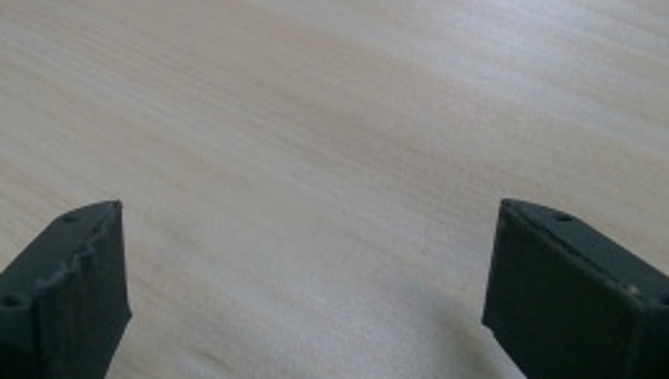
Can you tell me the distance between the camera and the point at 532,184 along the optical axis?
0.14 meters

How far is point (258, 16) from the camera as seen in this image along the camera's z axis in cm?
16.6

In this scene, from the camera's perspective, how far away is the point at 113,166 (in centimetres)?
13.5

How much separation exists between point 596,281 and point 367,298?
5.6 cm

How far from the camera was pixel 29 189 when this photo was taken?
5.11 inches

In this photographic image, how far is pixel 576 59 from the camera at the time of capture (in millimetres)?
164

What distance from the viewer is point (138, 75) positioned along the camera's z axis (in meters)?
0.15

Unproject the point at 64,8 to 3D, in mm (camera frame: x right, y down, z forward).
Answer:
(-85, -57, 164)

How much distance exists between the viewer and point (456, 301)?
0.12 meters

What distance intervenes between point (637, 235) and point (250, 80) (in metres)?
0.10

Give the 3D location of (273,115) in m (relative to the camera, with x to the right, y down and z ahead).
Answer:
(-0.017, -0.020, 0.147)

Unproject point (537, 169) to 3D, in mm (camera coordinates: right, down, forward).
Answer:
(49, -5, 143)

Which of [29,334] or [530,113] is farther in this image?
[530,113]

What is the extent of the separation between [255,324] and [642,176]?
0.326 feet

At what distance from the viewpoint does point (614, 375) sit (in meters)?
0.07

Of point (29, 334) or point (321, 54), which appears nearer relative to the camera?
point (29, 334)

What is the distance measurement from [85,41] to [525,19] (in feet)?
0.43

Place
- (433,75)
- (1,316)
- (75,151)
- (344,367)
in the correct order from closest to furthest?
(1,316) → (344,367) → (75,151) → (433,75)

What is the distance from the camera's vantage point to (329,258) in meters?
0.13

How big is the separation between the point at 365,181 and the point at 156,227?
0.169 ft

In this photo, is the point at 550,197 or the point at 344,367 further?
the point at 550,197

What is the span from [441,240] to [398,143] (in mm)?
28

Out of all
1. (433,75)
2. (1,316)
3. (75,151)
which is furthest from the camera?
(433,75)
